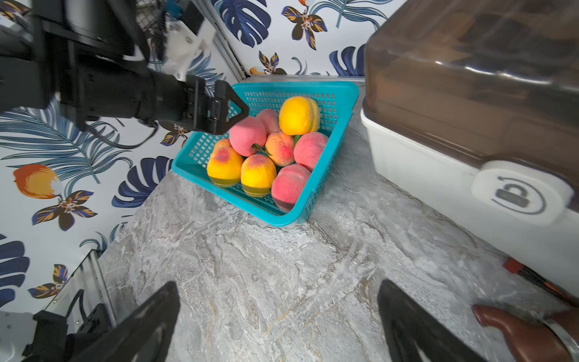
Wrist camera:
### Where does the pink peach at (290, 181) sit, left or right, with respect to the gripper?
Easy: right.

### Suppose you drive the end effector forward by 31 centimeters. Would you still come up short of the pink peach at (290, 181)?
Nope.

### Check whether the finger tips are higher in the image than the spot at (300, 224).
Nope.

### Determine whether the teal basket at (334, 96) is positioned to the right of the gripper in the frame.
Yep.

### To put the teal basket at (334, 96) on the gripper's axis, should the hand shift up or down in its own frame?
The gripper should go up.

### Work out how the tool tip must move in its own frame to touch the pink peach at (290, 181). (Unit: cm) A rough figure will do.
It's 1 centimeter to the right, 7 centimeters down and 23 centimeters forward.

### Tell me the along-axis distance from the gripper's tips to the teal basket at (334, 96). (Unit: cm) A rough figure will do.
Approximately 33 centimeters.

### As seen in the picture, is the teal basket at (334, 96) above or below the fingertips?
In the picture, the teal basket at (334, 96) is above the fingertips.

